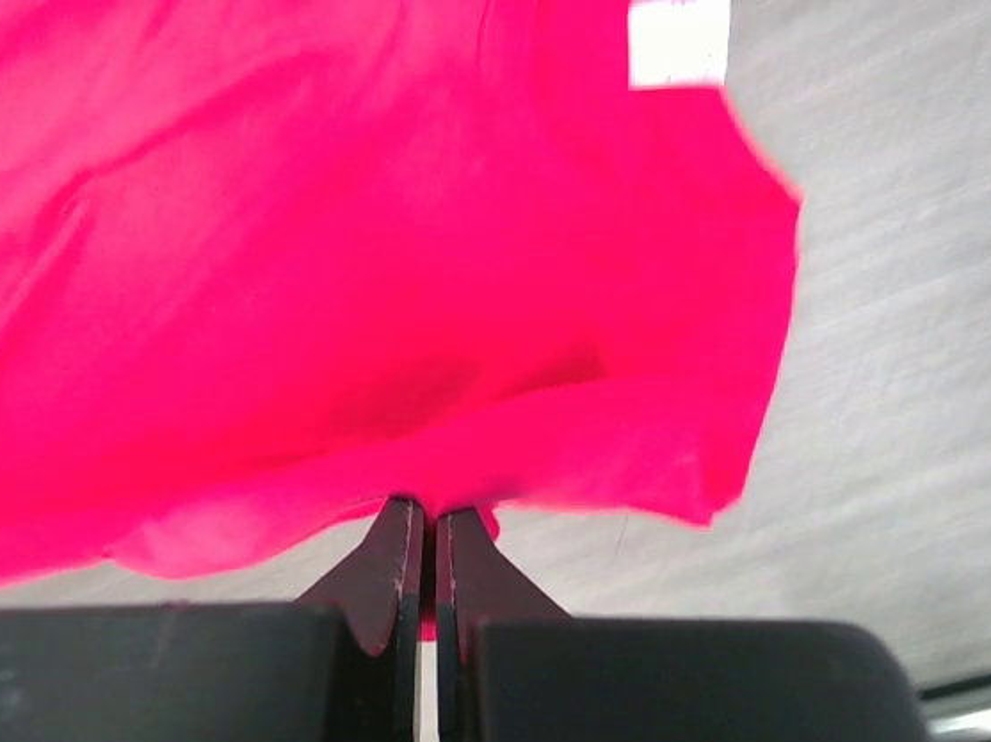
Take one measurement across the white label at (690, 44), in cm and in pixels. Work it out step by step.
Real size ≈ 3.6 cm
Edge pixels: (628, 44), (728, 44)
Size in pixels = 728 − 628 = 100 px
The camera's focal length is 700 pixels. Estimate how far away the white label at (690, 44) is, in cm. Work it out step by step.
Distance from the camera = focal length × real size ÷ size in pixels = 700 × 3.6 ÷ 100 = 25.2 cm
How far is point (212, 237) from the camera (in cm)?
30.4
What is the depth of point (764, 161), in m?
0.258
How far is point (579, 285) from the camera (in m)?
0.277
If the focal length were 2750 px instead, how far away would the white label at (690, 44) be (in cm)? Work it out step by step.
Distance from the camera = focal length × real size ÷ size in pixels = 2750 × 3.6 ÷ 100 = 99.0 cm
